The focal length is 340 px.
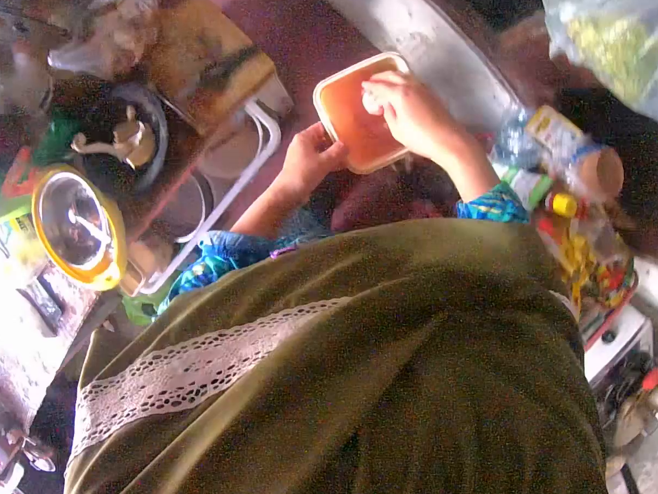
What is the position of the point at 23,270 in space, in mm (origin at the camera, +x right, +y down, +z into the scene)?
(-730, 62, 555)

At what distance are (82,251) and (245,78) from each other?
0.457 metres

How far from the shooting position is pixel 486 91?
2.546 feet

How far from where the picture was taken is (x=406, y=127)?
33.3cm

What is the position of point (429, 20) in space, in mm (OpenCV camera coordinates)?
(262, -580, 692)

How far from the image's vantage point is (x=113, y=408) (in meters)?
0.164

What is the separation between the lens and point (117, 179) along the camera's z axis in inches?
20.01

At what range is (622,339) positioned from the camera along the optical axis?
677 millimetres

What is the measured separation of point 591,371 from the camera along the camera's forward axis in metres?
0.716

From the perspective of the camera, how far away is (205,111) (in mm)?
509

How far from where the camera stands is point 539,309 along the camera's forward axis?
10.56 inches

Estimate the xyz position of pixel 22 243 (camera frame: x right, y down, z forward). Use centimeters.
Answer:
(-69.3, -0.2, 52.3)

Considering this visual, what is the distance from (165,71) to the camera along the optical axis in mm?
466
